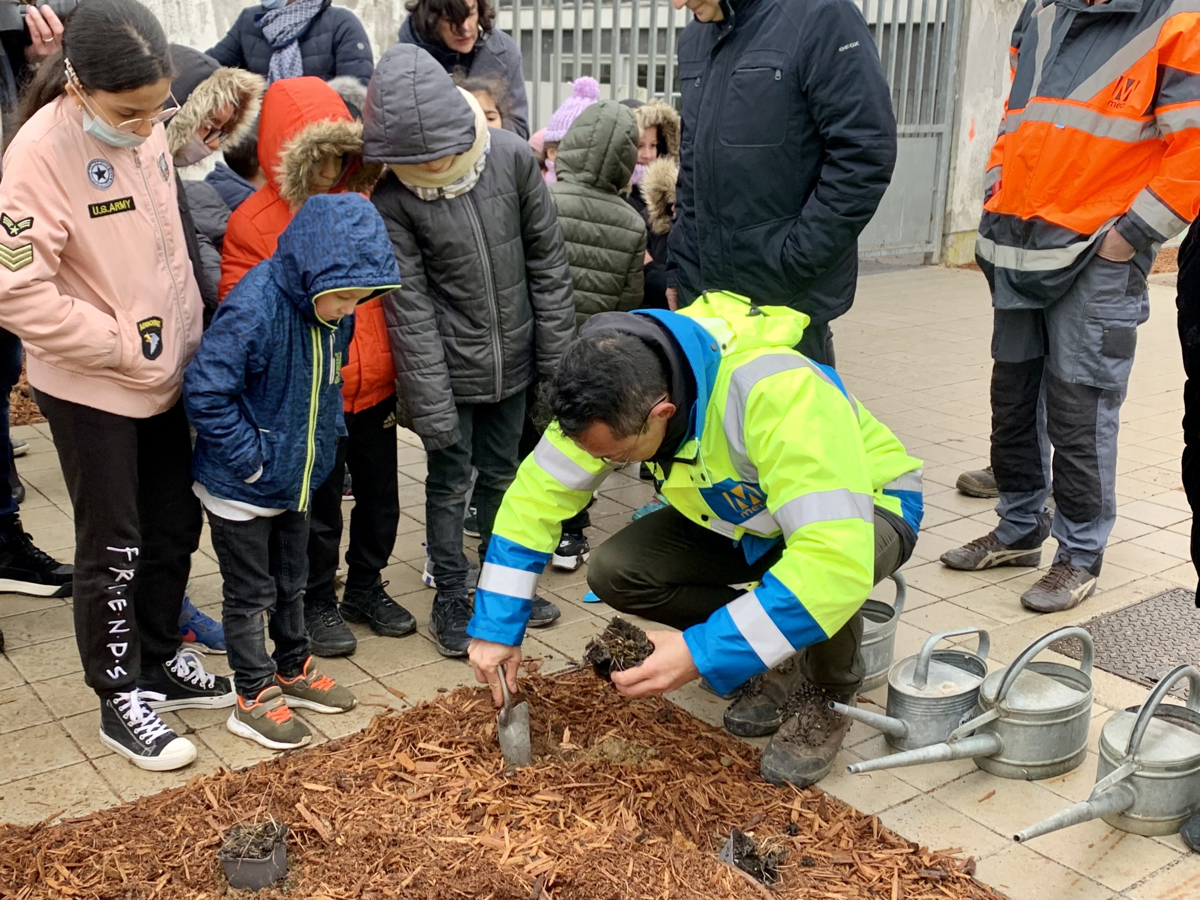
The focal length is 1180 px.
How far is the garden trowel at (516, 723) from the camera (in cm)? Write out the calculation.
Edges: (503, 665), (510, 767)
Actual size ≈ 28.5 cm
Size in pixels = √((510 − 503)² + (767 − 665)²) = 102 px
Depth = focal length × actual size ÷ size in pixels = 1180 × 28.5 ÷ 102 = 329.7 cm
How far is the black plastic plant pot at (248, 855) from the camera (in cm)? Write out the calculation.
Edges: (217, 855), (285, 855)
Actual size ≈ 15.9 cm
Size in pixels = 285 − 217 = 68 px
Depth = focal length × actual size ÷ size in pixels = 1180 × 15.9 ÷ 68 = 275.9 cm
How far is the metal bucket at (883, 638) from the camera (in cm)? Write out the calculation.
Edges: (890, 574), (869, 691)
Actual size ≈ 37.3 cm
Size in pixels = √((890 − 869)² + (691 − 574)²) = 119 px
Depth = focal length × actual size ÷ size in pixels = 1180 × 37.3 ÷ 119 = 369.9 cm
